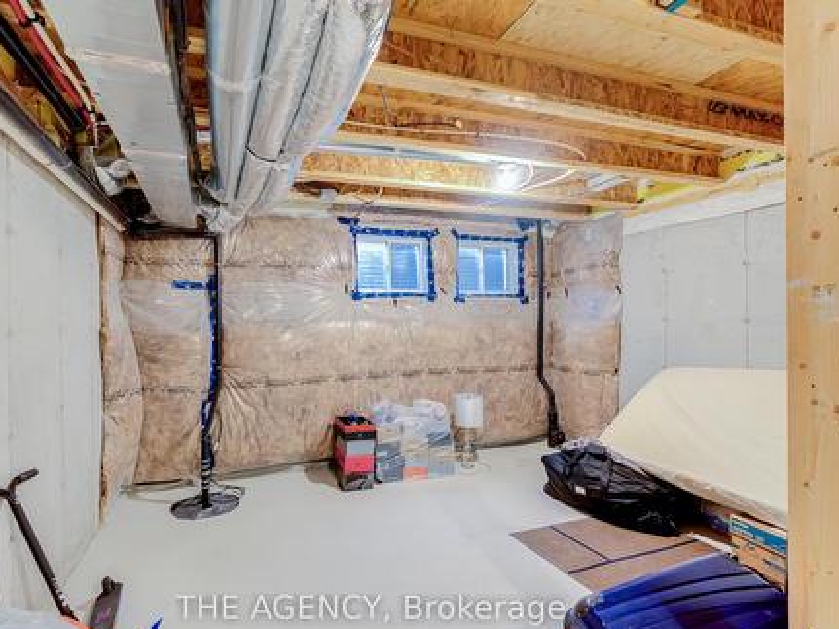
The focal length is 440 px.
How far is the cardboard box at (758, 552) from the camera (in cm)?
210.4
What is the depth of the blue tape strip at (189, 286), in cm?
373.0
